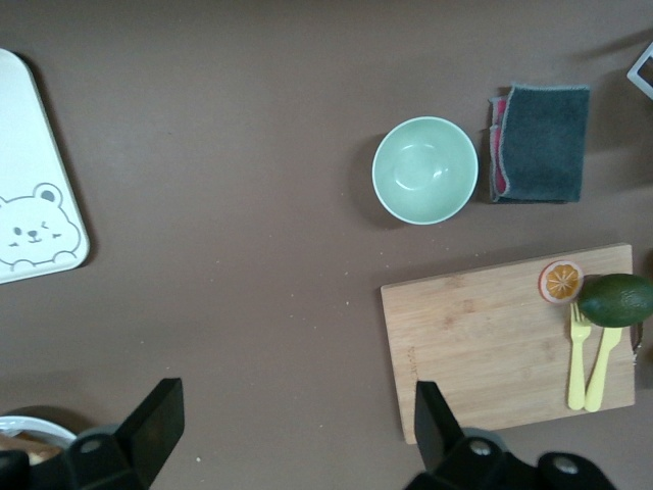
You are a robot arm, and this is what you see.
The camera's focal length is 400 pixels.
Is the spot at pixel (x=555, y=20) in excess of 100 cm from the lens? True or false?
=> False
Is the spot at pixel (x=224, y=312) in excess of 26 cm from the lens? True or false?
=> True
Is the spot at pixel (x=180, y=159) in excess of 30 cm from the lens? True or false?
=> True
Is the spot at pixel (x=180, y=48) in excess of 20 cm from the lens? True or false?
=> True
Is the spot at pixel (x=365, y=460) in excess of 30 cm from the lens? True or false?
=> True
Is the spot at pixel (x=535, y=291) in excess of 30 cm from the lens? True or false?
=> True
